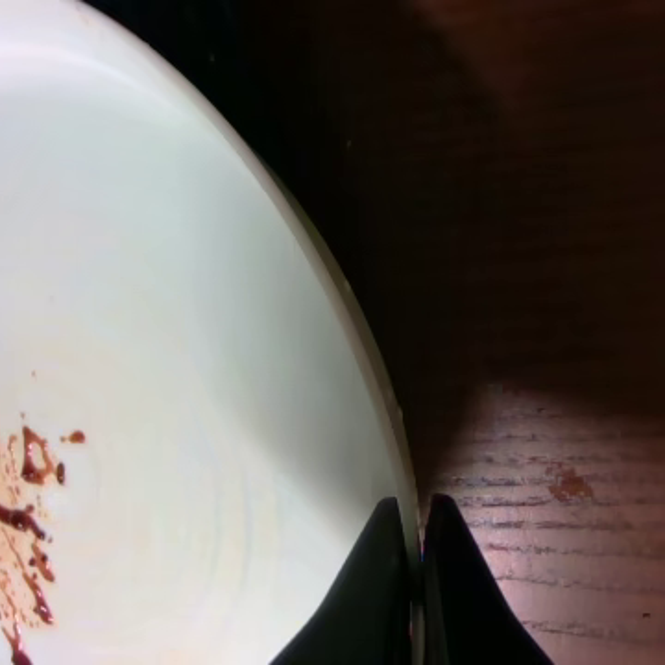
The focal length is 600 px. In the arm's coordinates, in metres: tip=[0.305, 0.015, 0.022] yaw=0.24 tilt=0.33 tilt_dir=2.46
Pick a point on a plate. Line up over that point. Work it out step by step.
Plate: at (87, 289)
Going straight down, the gripper lands at: (435, 480)
Gap right in the picture ≈ -0.065 m
Gap up in the picture ≈ 0.038 m
Picture right, in the arm's axes = (cos(yaw), sin(yaw)) = (cos(0.24), sin(0.24)) = (0.971, 0.238)
Picture up, in the arm's axes = (-sin(yaw), cos(yaw)) = (-0.238, 0.971)
Move = gap right · picture right + gap up · picture up = -0.065 · (0.971, 0.238) + 0.038 · (-0.238, 0.971) = (-0.072, 0.021) m
Goal = tip + move = (0.305, 0.015) + (-0.072, 0.021) = (0.233, 0.036) m
Length of the move = √((-0.072)² + 0.021²) = 0.075 m
Already lined up (within 0.02 m)? 0.075 ≥ 0.02, so no
